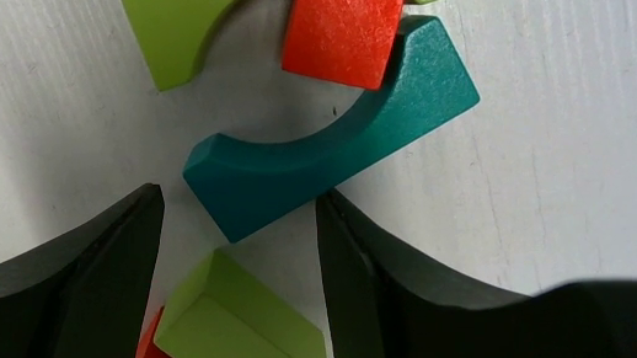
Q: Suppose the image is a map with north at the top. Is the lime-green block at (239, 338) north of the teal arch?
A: No
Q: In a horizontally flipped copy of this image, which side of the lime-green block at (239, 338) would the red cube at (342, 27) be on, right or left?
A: Left
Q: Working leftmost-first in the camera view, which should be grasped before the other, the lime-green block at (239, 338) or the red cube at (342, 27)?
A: The lime-green block
